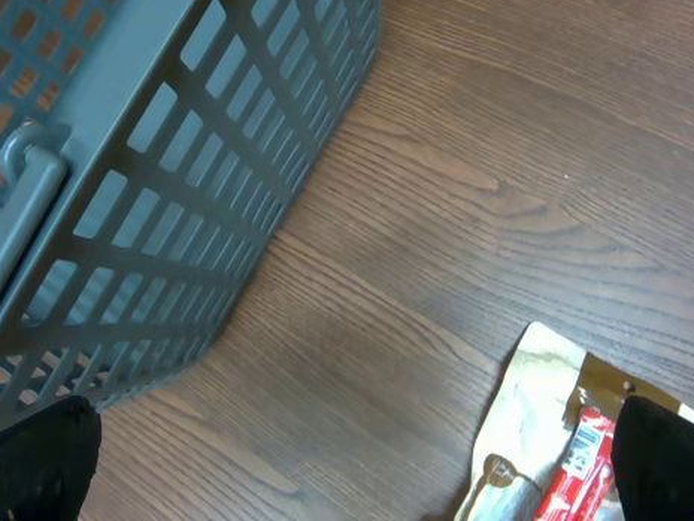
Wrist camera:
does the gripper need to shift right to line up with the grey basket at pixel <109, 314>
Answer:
No
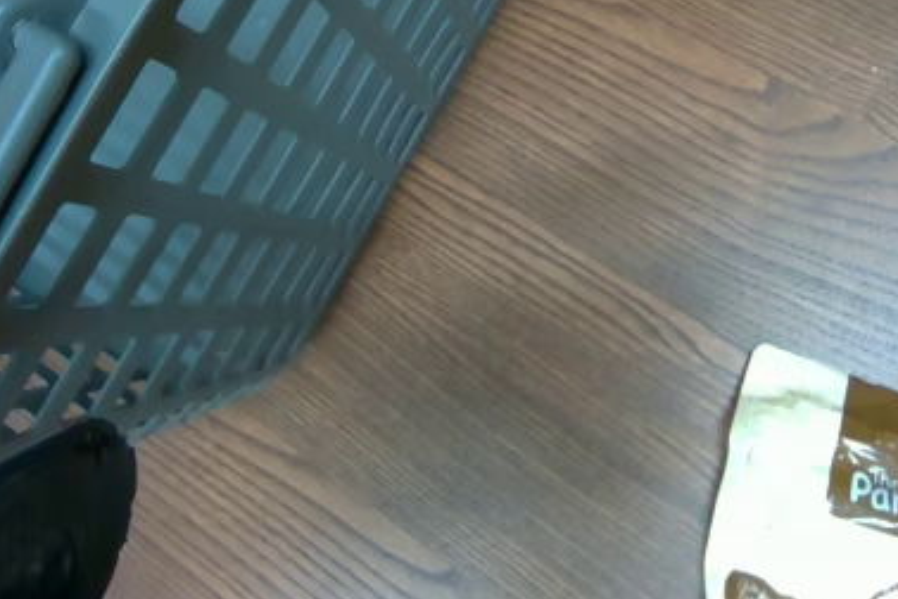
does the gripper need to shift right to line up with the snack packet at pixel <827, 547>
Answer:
Yes
